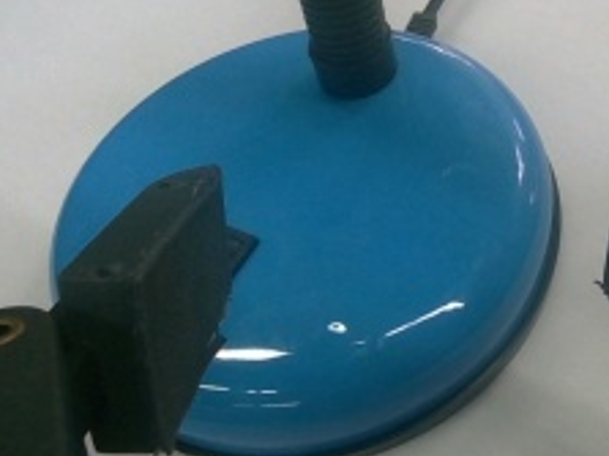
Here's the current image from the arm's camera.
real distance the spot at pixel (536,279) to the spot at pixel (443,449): 4.6 cm
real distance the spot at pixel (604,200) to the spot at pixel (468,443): 7.9 cm
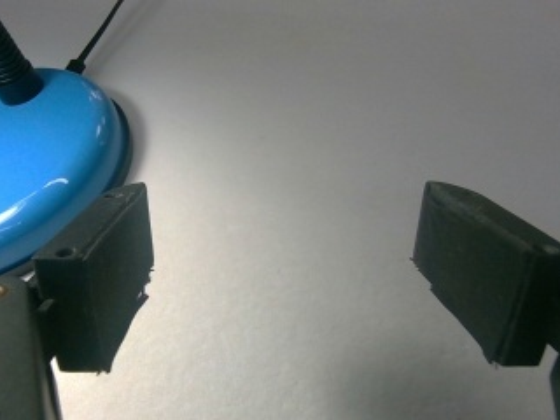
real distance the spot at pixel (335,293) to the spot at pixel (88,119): 14.6 cm
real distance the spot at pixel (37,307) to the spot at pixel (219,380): 8.4 cm
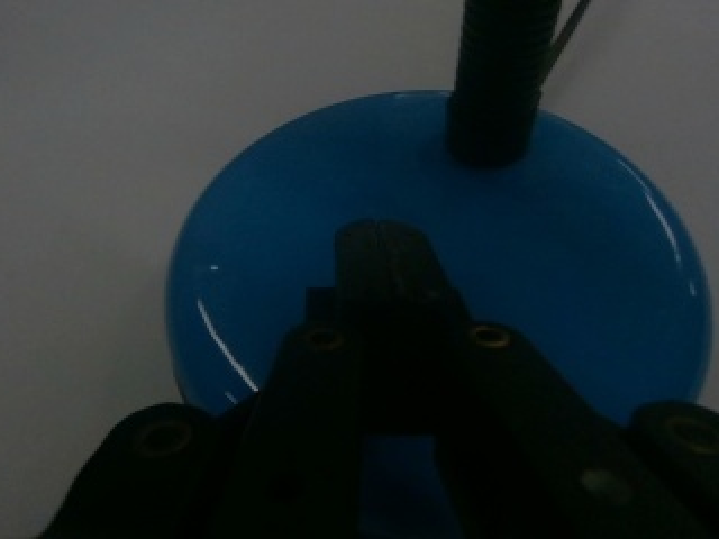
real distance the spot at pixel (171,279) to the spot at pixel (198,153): 8.7 cm
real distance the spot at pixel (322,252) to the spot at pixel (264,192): 3.3 cm
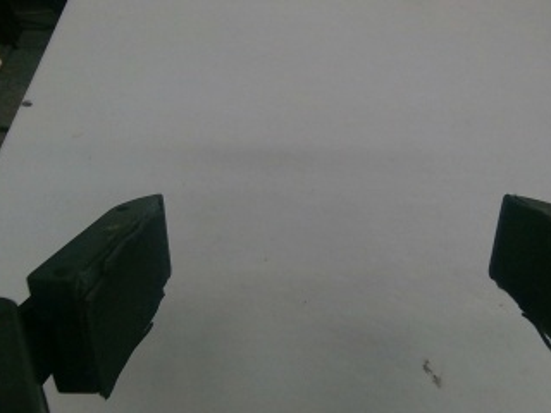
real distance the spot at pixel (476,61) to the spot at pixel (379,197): 12.6 cm
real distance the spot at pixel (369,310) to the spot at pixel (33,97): 17.3 cm
